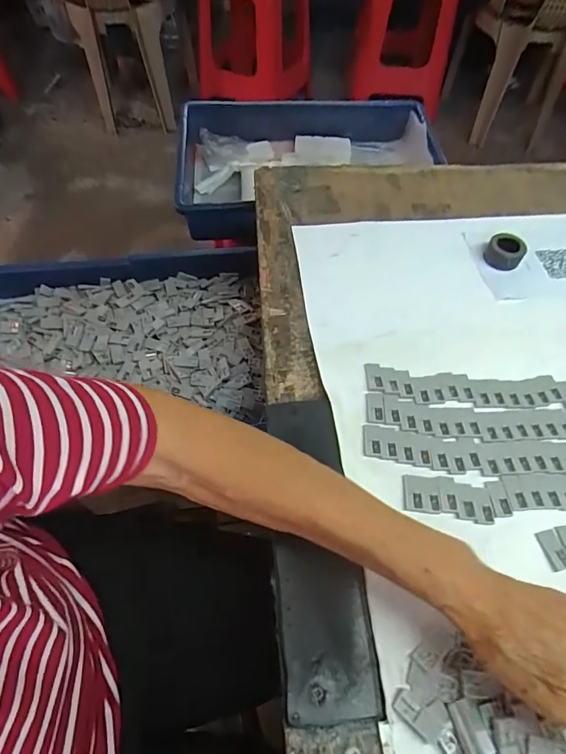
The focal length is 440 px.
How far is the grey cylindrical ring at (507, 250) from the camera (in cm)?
47.1
